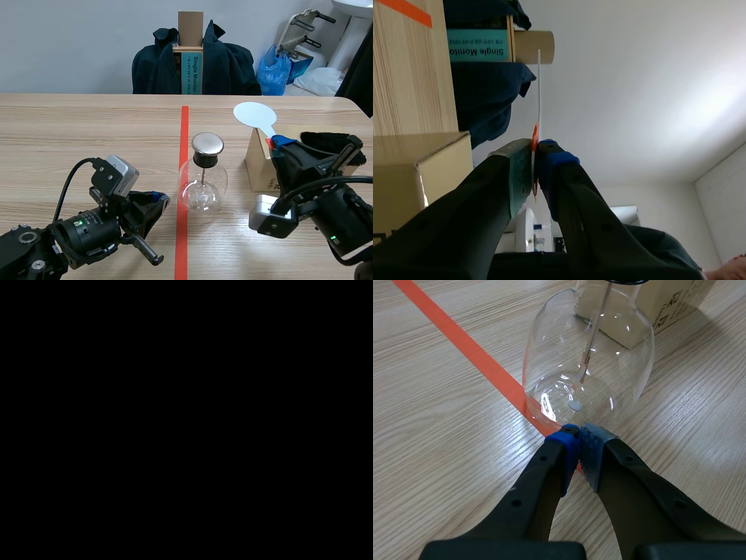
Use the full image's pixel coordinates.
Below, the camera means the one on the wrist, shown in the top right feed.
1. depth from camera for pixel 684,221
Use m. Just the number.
2.26
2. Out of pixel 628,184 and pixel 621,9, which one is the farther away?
pixel 628,184
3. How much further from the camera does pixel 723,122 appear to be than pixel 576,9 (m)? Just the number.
0.63
